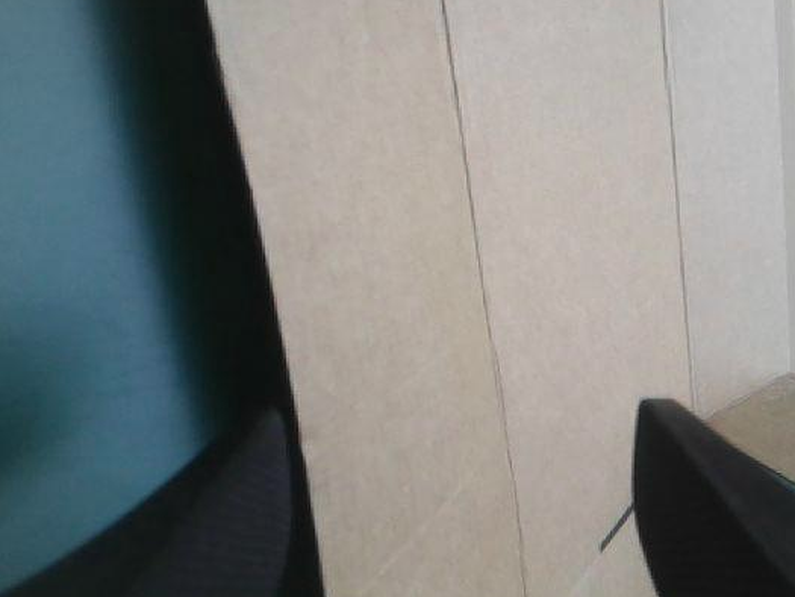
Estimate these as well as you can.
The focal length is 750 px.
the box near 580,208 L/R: right
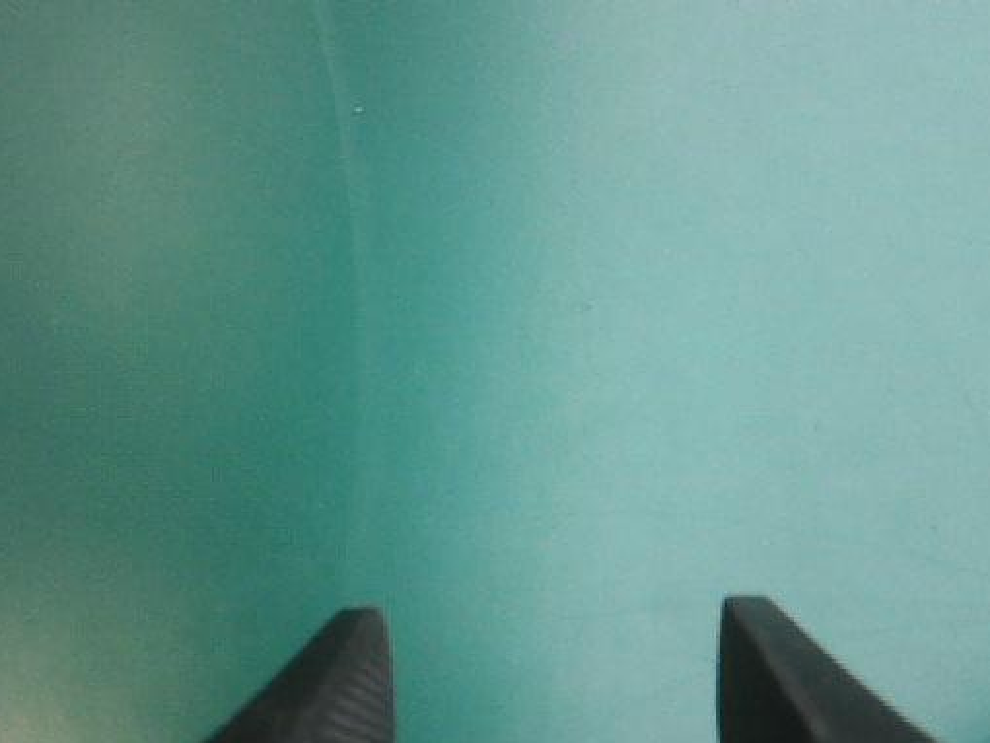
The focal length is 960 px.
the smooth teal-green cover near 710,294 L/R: right
